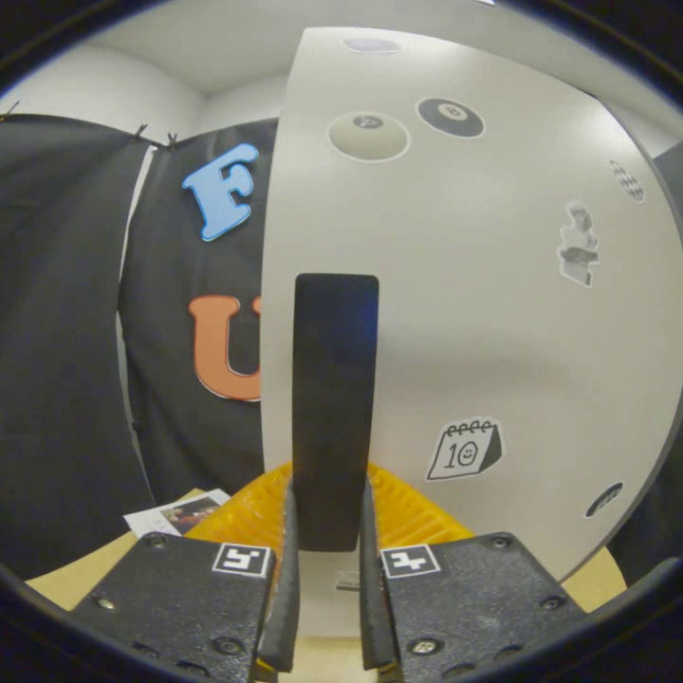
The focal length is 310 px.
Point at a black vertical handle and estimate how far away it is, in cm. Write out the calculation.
Pixel: (333, 297)
Endpoints: (292, 411), (371, 413)
Size in pixels = √((371 − 292)² + (413 − 411)²) = 79 px
Physical size ≈ 3.2 cm
Distance from the camera = focal length × physical size / size in pixels = 310 × 3.2 / 79 = 12.6 cm
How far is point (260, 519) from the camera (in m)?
0.099
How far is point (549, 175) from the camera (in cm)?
13.8
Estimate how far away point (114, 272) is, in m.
1.037
